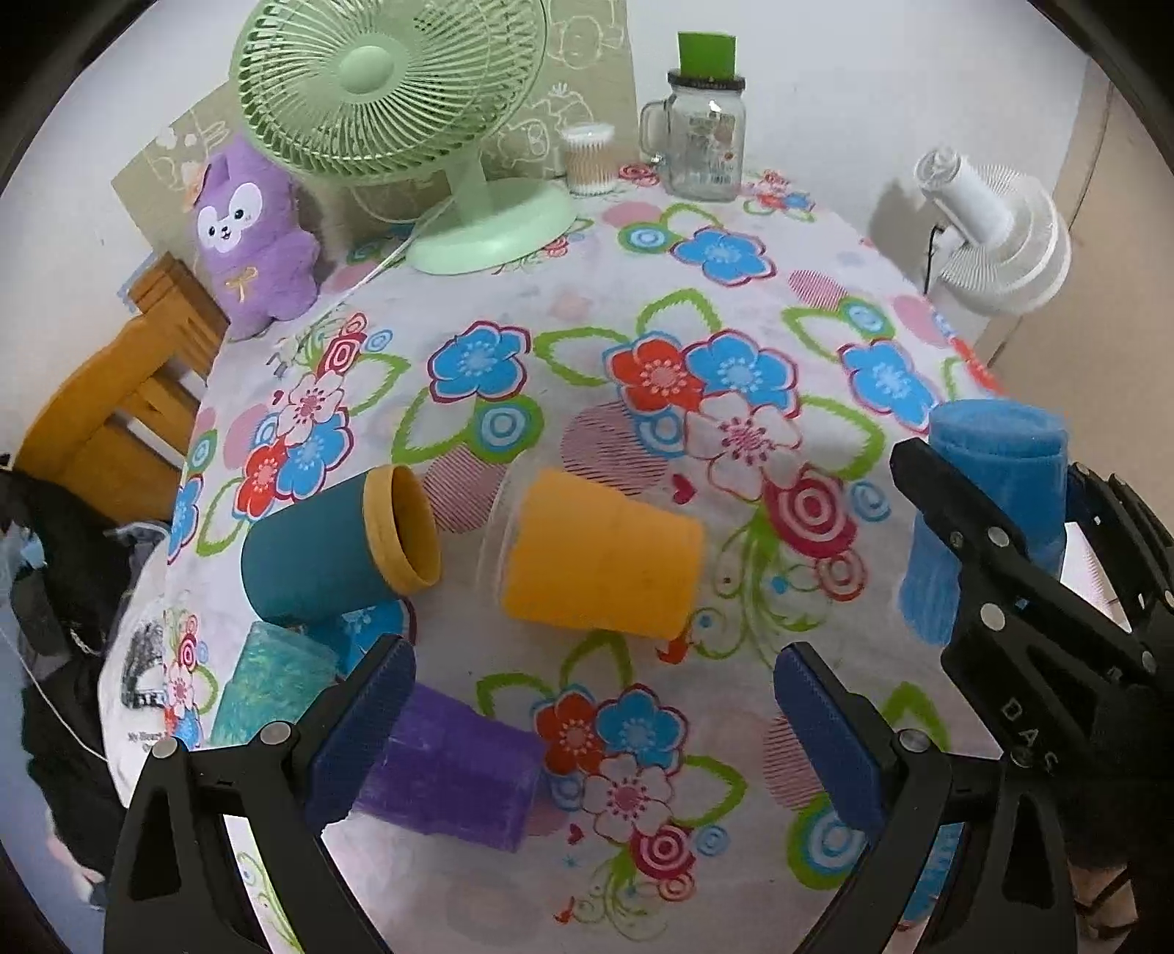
Moving your eyes upward from the bottom of the picture, which do you hit first: the purple plush toy or the yellow cup at (588, 558)?
Answer: the yellow cup
If this photo were mirrored left-to-right, would the blue cup at (972, 435) appear on the right or left of the purple cup at (458, 773)?
Answer: left
After mirroring the image left-to-right, is the purple plush toy on the right or left side?
Answer: right
If a wiper moved leftward across the whole photo, which would it pass later, the purple plush toy or the yellow cup at (588, 558)?
Answer: the purple plush toy
Which should a helper touch first if told to work through the objects from left to right in this photo, the blue cup at (972, 435) or the purple cup at (458, 773)?
Answer: the purple cup
